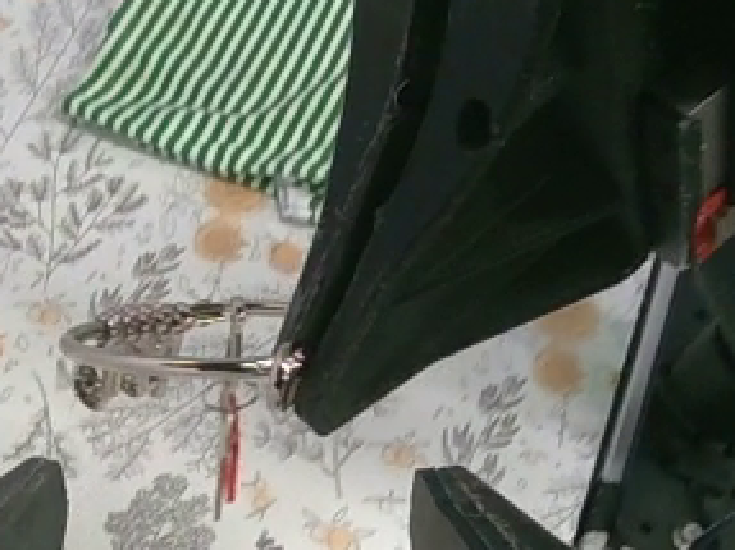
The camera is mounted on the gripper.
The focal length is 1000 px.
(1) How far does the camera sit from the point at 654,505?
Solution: The point at 654,505 sits 0.52 m from the camera.
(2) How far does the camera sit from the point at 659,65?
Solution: The point at 659,65 sits 0.17 m from the camera.
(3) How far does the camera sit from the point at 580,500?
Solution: The point at 580,500 sits 0.52 m from the camera.
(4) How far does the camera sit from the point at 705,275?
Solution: The point at 705,275 sits 0.48 m from the camera.
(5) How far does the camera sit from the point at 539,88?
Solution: The point at 539,88 sits 0.16 m from the camera.
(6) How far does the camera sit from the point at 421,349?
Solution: The point at 421,349 sits 0.21 m from the camera.
